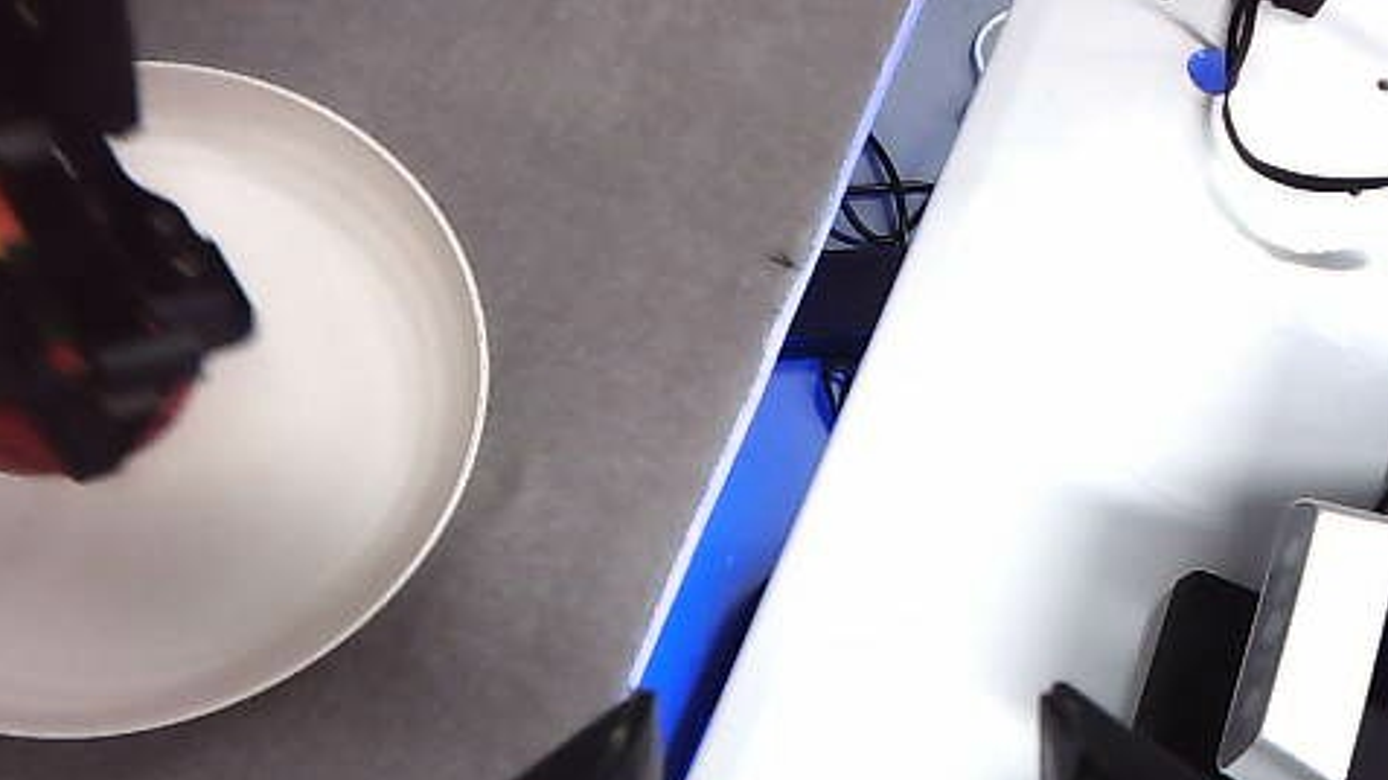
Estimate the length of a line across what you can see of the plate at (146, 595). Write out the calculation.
Real span ≈ 18.9 cm
Opposite edges: (7, 732), (387, 153)
Span in the image = √((387 − 7)² + (732 − 153)²) = 693 px
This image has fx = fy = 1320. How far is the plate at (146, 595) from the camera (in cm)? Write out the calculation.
Distance from the camera = focal length × real span / span in the image = 1320 × 18.9 / 693 = 36.0 cm
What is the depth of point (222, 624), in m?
0.37
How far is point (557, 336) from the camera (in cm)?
42.1
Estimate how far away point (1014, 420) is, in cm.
45.2
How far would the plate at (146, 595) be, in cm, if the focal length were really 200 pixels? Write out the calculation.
Distance from the camera = focal length × real span / span in the image = 200 × 18.9 / 693 = 5.5 cm
